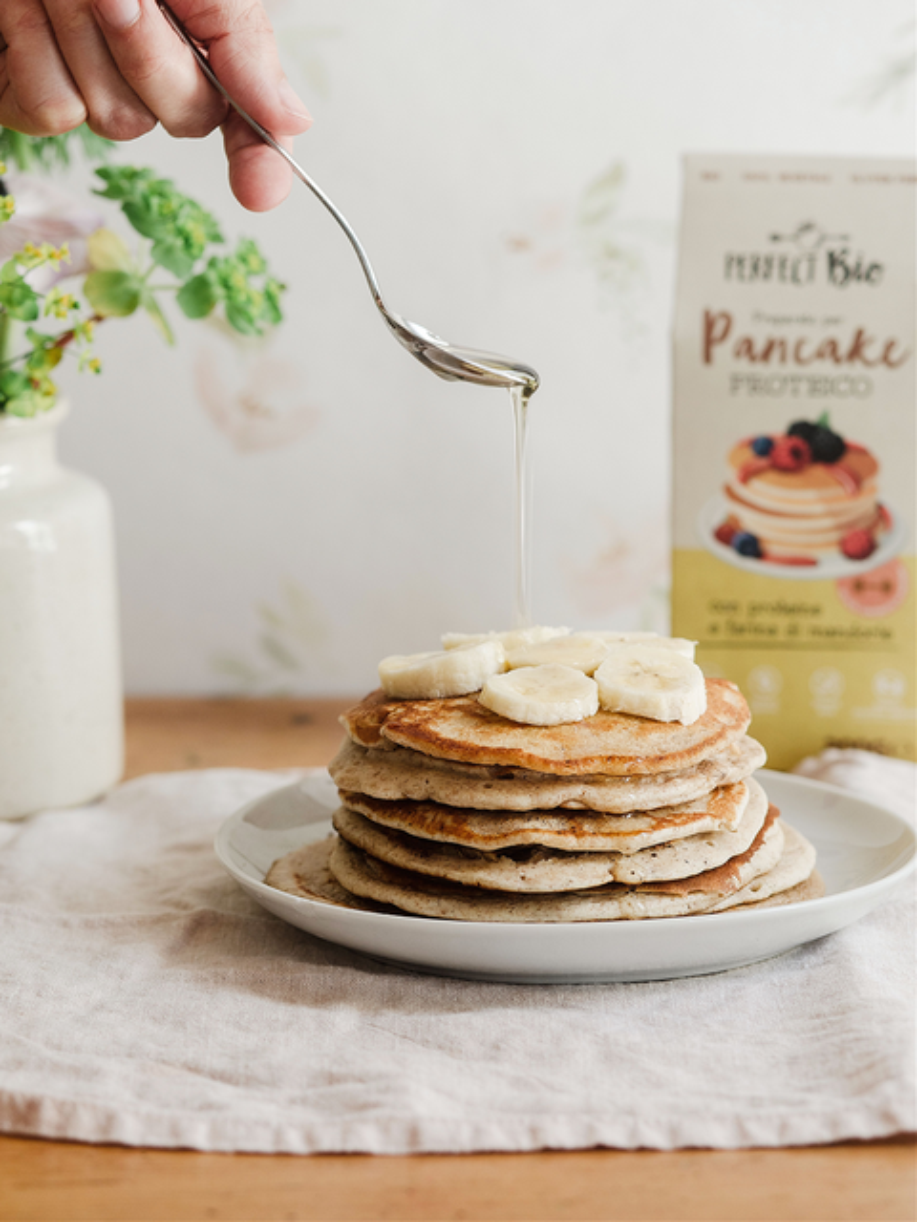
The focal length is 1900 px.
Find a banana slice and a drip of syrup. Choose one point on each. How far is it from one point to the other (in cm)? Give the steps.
Banana slice: pixel (442, 671), depth ≈ 51.9 cm
Drip of syrup: pixel (522, 505), depth ≈ 55.6 cm
Difference across the image ≈ 5.3 cm
Depth difference = 55.6 - 51.9 = 3.7 cm
Total distance = sqrt(difference across the image^2 + depth difference^2) = sqrt(5.3^2 + 3.7^2) = 6.5 cm
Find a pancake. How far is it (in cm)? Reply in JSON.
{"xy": [562, 902], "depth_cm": 48.4}
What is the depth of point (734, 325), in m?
0.687
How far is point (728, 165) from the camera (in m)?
0.681
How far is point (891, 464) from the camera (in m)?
0.690
